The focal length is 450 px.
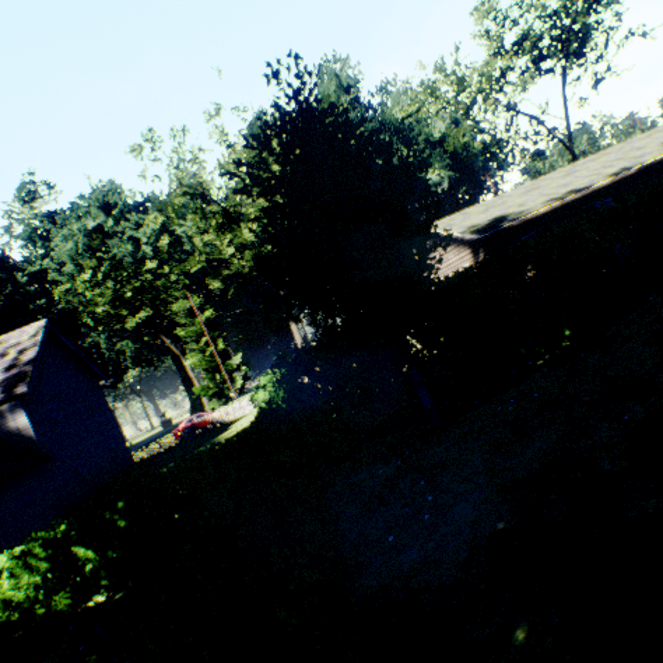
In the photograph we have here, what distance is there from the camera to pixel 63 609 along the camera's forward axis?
33.9 ft

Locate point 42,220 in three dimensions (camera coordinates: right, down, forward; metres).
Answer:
(-39.22, -15.34, 64.34)

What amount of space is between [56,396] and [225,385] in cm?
3055

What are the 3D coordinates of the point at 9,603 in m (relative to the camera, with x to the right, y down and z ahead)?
(-7.23, 6.13, 11.13)

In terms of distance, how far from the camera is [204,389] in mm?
58916

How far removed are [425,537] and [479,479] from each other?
146cm

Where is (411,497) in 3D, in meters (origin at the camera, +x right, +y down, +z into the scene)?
(1.37, 2.78, 7.58)

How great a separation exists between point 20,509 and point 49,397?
768 centimetres

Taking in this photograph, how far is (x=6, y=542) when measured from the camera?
63.1 ft

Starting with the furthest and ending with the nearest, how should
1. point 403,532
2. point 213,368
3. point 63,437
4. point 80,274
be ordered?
point 80,274 → point 213,368 → point 63,437 → point 403,532

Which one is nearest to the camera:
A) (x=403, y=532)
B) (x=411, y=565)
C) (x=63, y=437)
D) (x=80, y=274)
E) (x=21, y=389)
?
(x=411, y=565)

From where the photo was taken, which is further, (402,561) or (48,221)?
(48,221)

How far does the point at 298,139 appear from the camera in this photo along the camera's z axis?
10.4 meters

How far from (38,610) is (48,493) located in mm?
14890

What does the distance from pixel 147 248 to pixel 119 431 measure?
3392 centimetres

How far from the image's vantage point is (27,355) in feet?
86.9

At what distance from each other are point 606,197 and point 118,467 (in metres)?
34.1

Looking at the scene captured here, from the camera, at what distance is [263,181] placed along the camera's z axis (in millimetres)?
10017

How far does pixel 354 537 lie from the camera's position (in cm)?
735

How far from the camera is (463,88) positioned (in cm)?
3840

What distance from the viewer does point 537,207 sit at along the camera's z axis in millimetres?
21324

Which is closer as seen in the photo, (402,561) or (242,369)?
(402,561)

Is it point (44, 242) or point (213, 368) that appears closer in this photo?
point (213, 368)
